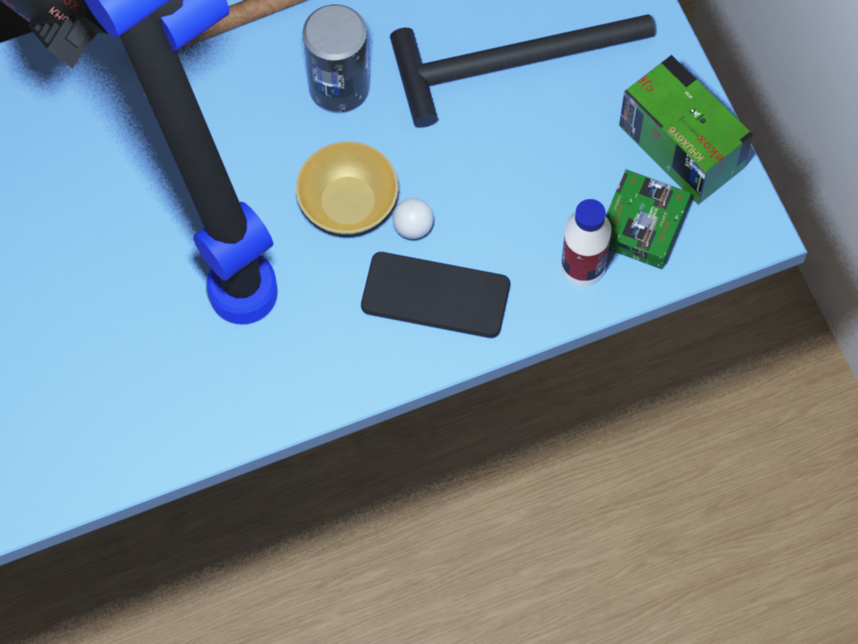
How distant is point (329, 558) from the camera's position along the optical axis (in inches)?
113.19

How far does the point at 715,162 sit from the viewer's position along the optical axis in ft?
7.623

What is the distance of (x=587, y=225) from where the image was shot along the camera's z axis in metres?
2.240

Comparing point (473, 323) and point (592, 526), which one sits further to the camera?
point (592, 526)

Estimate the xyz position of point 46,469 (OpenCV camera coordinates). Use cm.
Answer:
(-38.3, 14.7, 227.9)

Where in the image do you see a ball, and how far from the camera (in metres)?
(412,218), 2.342 metres

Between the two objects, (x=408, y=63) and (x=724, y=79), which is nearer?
(x=408, y=63)

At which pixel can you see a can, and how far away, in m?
[337, 58], 2.327 m

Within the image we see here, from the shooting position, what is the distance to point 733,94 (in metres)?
3.033

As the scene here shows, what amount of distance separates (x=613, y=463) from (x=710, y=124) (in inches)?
27.57

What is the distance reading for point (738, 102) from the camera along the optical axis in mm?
3025

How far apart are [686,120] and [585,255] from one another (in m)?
0.187

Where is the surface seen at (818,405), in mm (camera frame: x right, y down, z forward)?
(506, 108, 2953)

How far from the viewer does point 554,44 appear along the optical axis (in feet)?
8.005

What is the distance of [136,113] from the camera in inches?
95.97

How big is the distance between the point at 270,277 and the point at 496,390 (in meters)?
0.702

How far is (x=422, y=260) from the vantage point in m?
2.358

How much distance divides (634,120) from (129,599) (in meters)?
0.941
